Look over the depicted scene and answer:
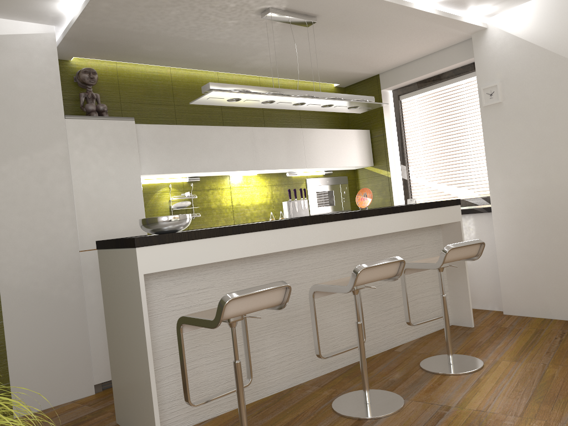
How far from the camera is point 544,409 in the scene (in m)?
2.57

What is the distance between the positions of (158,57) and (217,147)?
3.05 ft

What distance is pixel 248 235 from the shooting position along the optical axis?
2960 mm

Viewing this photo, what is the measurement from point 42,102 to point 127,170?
0.76m

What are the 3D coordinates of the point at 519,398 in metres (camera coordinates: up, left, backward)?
(-1.03, -1.31, -2.74)

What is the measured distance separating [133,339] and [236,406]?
2.72ft

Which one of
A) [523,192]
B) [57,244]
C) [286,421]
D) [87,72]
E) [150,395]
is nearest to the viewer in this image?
[150,395]

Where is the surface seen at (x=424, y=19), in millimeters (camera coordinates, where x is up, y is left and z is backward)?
(1625, -1174, -4124)

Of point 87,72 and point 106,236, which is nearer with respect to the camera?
point 106,236

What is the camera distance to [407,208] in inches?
153

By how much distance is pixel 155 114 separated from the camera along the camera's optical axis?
459 cm

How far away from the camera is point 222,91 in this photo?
10.3ft

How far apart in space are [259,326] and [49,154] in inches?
77.5

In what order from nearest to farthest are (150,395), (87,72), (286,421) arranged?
(150,395) → (286,421) → (87,72)

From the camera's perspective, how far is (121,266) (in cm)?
273

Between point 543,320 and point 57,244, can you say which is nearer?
point 57,244

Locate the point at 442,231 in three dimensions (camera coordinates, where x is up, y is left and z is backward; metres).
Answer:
(-0.17, -1.44, -4.46)

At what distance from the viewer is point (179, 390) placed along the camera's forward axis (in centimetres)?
284

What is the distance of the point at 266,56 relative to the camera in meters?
4.64

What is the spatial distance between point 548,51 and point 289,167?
2529 mm

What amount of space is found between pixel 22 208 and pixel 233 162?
188 cm

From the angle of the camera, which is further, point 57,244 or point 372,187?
point 372,187

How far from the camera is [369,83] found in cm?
585
